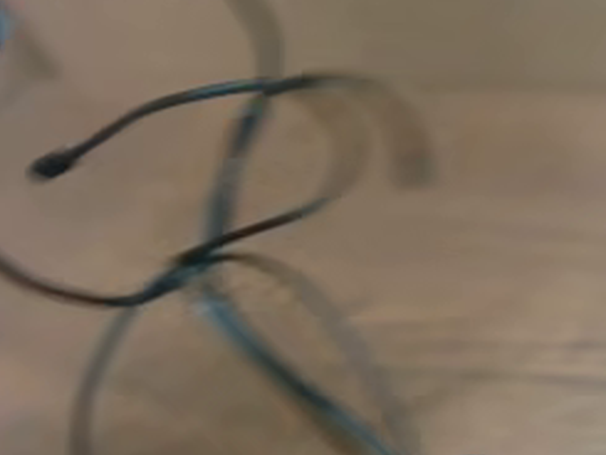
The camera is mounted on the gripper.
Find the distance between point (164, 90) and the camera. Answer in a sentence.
Point (164, 90) sits 978 mm from the camera.
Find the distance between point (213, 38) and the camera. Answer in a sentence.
Point (213, 38) sits 895 mm from the camera.
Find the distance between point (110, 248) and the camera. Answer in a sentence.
Point (110, 248) sits 802 mm from the camera.
